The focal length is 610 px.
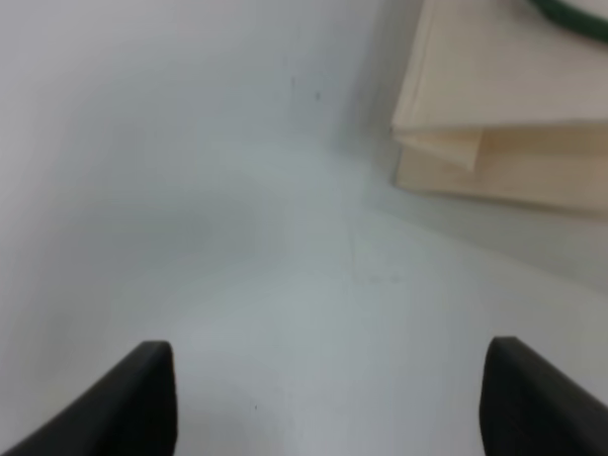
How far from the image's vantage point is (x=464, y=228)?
1.388ft

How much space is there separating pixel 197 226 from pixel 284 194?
0.07 metres

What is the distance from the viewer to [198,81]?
19.55 inches

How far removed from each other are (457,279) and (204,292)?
165 mm

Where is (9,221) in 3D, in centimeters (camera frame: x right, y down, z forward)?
(-20.2, -0.4, 42.8)

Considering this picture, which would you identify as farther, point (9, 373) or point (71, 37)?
point (71, 37)

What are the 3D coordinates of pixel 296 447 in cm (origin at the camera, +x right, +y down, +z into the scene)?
(-0.4, 12.3, 34.7)

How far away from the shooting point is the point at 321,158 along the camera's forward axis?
45.6 centimetres

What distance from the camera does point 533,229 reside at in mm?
422

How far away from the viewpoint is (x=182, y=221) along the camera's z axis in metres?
0.43

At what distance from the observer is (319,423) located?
35.4 centimetres

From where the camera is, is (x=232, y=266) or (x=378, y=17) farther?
(x=378, y=17)

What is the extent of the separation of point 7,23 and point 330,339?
0.39 meters

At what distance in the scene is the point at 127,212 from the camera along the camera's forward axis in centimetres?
43.1

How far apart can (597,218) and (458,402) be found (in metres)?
0.17

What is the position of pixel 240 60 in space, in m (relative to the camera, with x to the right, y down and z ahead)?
(-0.053, -0.139, 0.509)

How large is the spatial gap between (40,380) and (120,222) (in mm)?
115

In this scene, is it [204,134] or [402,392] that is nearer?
[402,392]

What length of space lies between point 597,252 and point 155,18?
1.304 ft

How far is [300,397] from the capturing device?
36.2 cm

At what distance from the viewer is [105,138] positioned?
1.532ft
